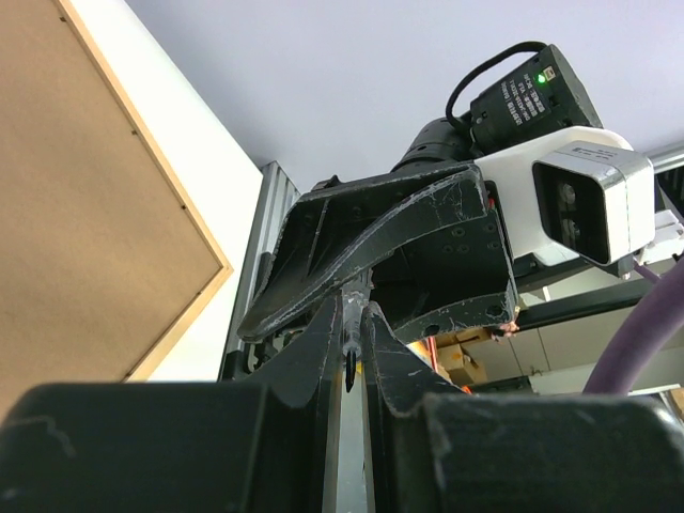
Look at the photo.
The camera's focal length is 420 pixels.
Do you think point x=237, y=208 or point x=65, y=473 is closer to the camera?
point x=65, y=473
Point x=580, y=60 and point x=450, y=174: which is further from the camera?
point x=580, y=60
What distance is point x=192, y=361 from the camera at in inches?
around 18.0 inches
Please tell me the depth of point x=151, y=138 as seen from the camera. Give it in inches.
around 19.1 inches
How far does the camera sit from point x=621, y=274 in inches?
around 7.2 inches
